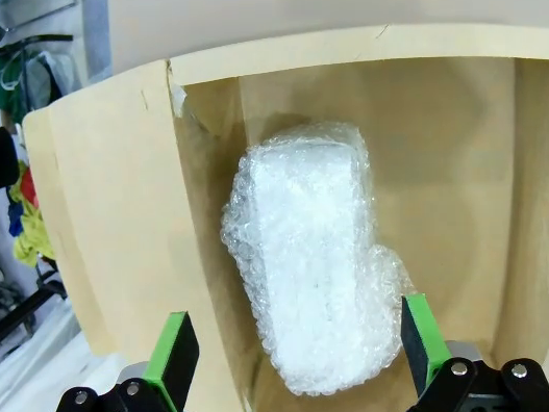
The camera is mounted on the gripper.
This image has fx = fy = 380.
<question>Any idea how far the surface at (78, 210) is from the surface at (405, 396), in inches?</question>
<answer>11.0 inches</answer>
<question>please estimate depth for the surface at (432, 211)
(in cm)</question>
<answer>Close to 23.5 centimetres.</answer>
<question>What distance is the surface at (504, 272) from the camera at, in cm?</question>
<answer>23.5 centimetres, roughly.</answer>
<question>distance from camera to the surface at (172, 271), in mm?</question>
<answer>About 199 millimetres from the camera.</answer>
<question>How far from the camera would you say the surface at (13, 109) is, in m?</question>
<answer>Somewhere near 1.165 metres.</answer>
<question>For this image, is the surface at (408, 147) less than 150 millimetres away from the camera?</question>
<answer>No.</answer>
